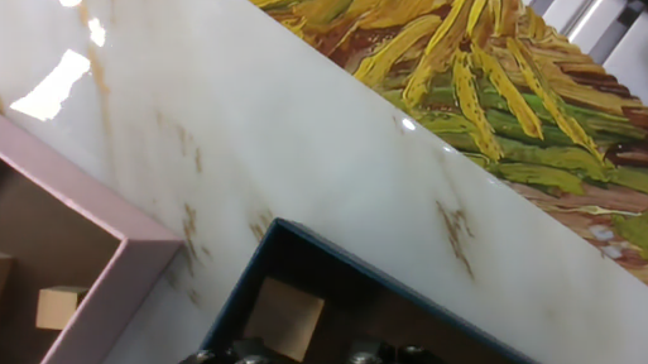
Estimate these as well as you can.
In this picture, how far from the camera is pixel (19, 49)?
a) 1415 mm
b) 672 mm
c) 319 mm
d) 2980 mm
c
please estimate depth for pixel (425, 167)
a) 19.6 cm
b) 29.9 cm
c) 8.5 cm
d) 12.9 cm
b
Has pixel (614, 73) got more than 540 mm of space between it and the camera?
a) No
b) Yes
a
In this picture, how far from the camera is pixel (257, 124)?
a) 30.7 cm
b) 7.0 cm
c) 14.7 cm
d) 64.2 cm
a
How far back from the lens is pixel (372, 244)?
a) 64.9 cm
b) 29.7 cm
b
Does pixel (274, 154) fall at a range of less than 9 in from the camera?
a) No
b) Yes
a
